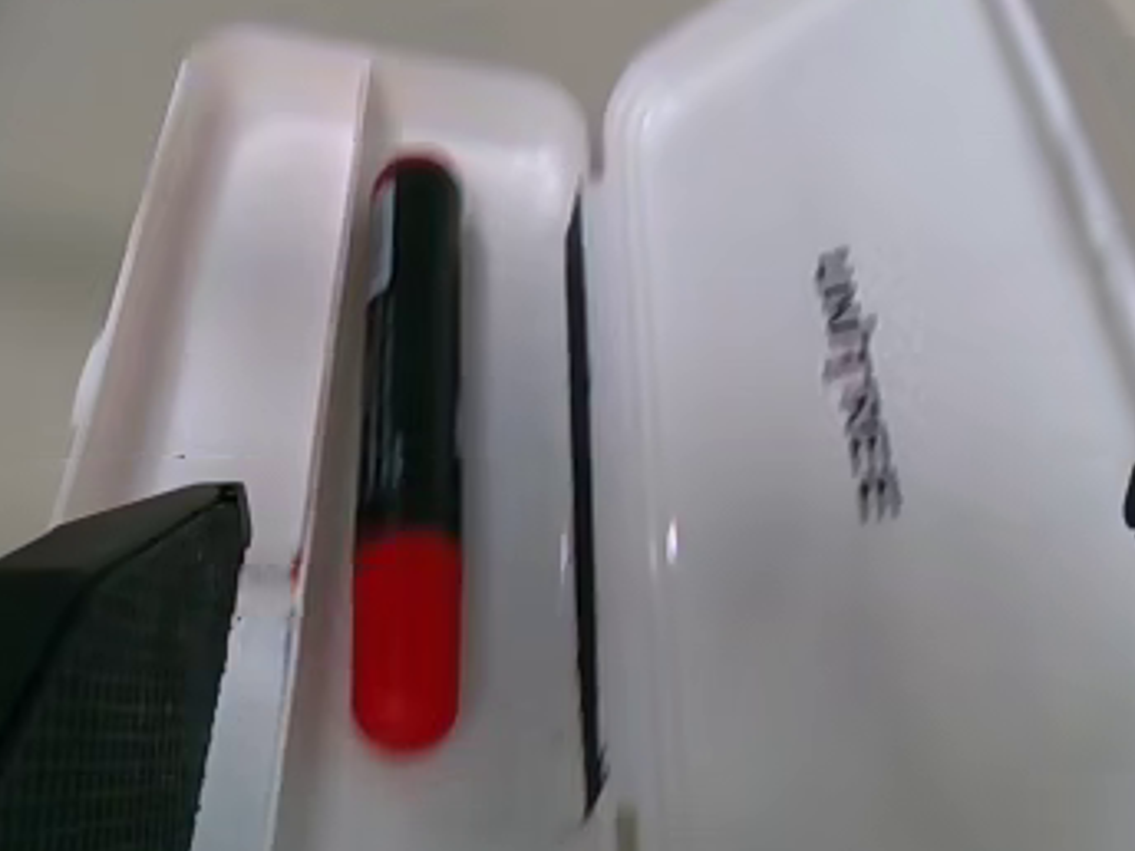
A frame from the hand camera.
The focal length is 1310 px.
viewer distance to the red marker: 21 cm.
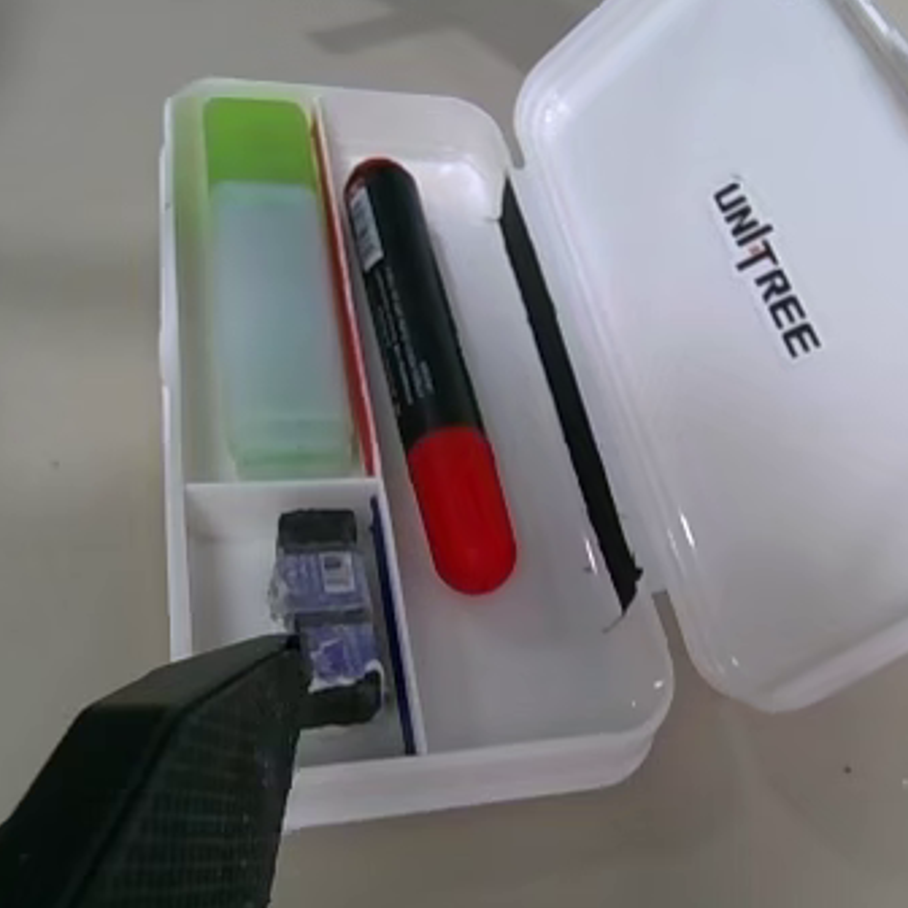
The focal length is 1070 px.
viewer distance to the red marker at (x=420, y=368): 23 cm.
